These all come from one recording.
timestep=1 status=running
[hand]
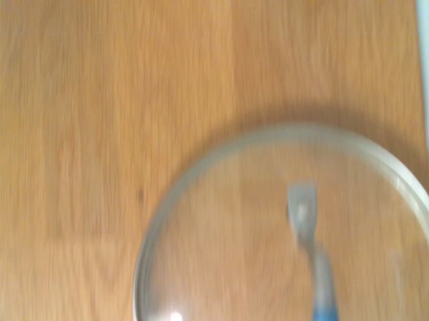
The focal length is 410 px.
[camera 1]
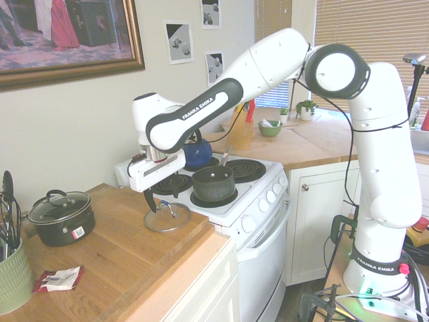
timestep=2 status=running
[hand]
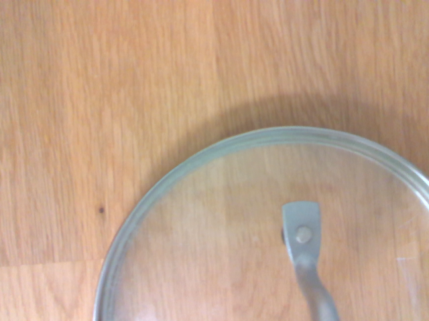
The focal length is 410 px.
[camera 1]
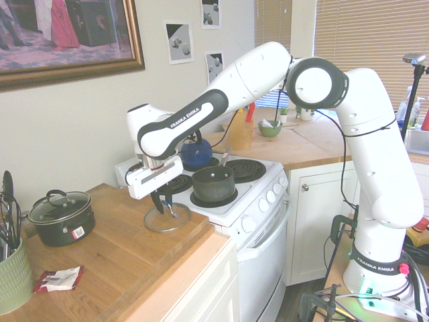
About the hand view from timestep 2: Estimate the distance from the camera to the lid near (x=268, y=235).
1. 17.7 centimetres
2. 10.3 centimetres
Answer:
1
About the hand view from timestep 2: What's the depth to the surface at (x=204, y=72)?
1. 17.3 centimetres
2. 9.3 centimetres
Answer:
1
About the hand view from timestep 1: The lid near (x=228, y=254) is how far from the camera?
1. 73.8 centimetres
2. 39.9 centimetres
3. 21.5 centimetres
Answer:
3
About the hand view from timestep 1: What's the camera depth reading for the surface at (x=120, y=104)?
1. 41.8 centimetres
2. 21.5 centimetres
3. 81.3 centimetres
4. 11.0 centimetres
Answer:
2
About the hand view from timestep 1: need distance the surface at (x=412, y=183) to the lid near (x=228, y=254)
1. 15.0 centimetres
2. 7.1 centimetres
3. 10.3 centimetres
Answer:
3
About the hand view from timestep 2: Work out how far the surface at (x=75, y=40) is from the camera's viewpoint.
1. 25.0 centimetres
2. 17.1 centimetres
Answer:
2
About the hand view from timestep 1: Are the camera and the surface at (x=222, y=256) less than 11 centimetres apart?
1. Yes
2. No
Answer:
2
